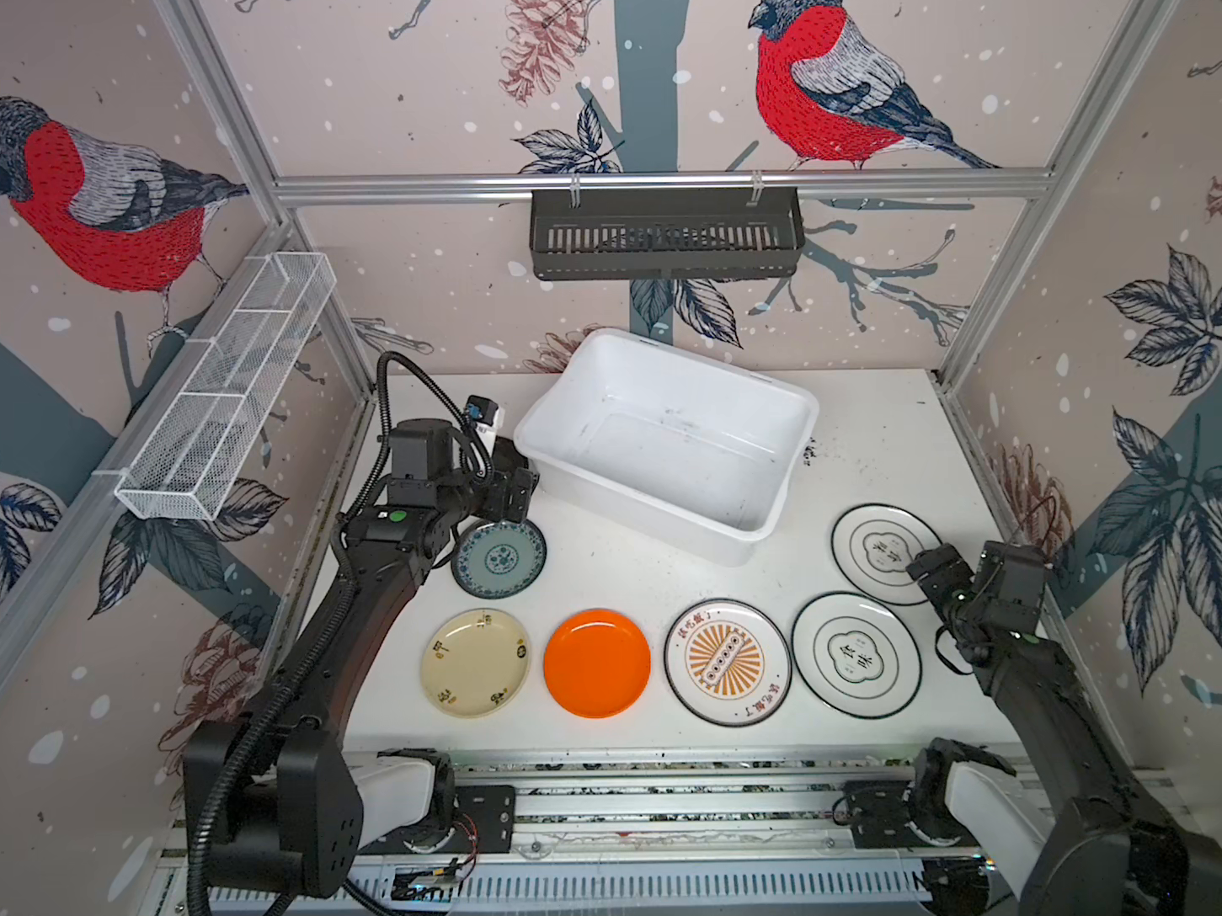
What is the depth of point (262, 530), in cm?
95.0
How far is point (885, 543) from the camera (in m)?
0.987
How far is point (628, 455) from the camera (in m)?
1.115
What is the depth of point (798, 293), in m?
1.142
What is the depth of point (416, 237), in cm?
103.7
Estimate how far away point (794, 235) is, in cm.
93.6
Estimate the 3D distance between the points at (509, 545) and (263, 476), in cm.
39.9
